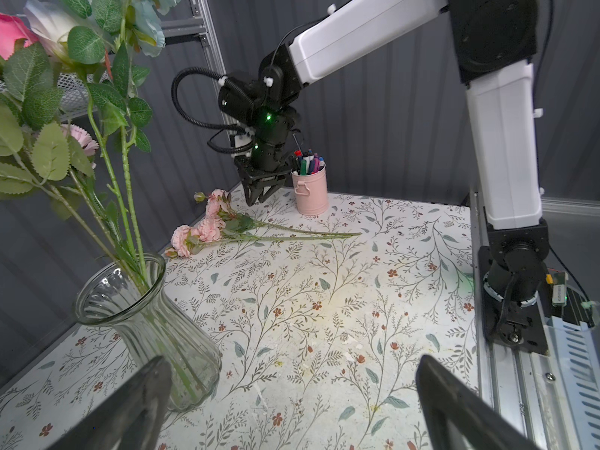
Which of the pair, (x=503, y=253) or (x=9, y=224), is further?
(x=9, y=224)

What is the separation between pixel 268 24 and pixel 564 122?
695mm

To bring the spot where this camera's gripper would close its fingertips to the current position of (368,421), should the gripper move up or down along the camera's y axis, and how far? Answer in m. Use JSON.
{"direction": "down", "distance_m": 0.187}

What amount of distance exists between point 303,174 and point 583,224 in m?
0.59

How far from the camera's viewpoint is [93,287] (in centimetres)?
28.2

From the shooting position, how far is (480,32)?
24.5cm

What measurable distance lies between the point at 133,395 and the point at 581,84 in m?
0.77

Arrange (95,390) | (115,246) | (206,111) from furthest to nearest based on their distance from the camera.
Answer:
(206,111), (95,390), (115,246)

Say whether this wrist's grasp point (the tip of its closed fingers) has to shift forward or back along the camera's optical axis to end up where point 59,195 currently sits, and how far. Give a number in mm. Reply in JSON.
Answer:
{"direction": "forward", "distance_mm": 157}

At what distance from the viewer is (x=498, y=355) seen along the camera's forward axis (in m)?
0.37

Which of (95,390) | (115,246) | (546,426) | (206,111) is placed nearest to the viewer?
(115,246)

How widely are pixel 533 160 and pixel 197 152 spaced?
29.73 inches

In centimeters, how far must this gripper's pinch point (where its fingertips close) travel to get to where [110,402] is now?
5.7

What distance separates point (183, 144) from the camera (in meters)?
0.71

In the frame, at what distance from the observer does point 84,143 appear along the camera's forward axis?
11.70 inches

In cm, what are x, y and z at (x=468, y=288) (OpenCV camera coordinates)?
(29.7, 10.5, 45.9)

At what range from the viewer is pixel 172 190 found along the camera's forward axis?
70.0 centimetres

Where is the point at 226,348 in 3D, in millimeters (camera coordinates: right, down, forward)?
(-128, 201, 431)

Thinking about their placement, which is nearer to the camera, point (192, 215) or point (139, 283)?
point (139, 283)

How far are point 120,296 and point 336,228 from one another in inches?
18.39

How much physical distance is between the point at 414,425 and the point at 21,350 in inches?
27.41

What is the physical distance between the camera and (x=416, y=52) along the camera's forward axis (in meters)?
0.56

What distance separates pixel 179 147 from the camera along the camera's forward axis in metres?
0.70

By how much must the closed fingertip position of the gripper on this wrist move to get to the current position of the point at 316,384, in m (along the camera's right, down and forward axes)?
(0.027, 0.168, 0.275)

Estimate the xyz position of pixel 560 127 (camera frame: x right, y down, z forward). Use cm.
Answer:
(53.5, -18.8, 53.8)

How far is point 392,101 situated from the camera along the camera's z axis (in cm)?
63.3

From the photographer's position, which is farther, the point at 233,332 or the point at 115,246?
the point at 233,332
